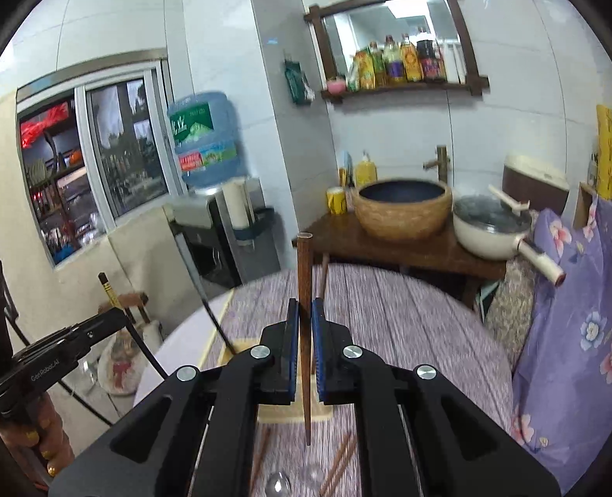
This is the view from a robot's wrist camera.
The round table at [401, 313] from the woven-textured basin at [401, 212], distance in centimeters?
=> 32.6 centimetres
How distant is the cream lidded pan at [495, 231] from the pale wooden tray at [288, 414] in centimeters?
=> 64.9 centimetres
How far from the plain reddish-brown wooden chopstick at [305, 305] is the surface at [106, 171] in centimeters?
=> 112.2 centimetres
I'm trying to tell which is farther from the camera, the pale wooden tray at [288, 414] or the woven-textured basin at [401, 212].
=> The woven-textured basin
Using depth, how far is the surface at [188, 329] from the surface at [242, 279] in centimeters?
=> 43.1 centimetres
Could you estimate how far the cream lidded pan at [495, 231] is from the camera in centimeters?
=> 50.0 centimetres
